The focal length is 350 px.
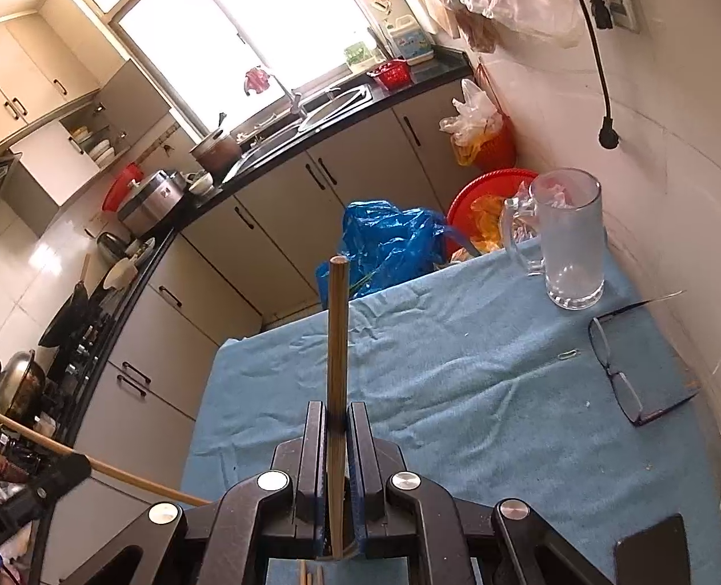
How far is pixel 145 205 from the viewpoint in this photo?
1.327m

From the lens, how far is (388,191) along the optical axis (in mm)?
1384

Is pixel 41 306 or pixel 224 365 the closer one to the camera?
pixel 224 365

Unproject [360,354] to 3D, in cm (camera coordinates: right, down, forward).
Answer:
(0.0, 8.7, 48.5)

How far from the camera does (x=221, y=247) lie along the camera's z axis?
154.8 cm

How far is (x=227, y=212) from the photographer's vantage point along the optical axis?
142.3cm

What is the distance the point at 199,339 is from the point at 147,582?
149.6 cm

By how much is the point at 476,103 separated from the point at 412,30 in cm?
69.5

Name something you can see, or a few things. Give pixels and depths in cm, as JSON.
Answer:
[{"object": "spectacles", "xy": [611, 368], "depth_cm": 29.6}]

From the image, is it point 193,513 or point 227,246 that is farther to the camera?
point 227,246

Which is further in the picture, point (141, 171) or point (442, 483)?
point (141, 171)

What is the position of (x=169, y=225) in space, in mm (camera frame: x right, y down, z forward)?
(-878, -331, 1444)

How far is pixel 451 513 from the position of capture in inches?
2.56

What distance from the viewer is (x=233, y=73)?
1525 millimetres

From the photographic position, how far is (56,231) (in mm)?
1264

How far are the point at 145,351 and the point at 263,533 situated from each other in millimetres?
1288

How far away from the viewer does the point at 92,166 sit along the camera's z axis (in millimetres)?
1292

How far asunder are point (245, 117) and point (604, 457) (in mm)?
2036
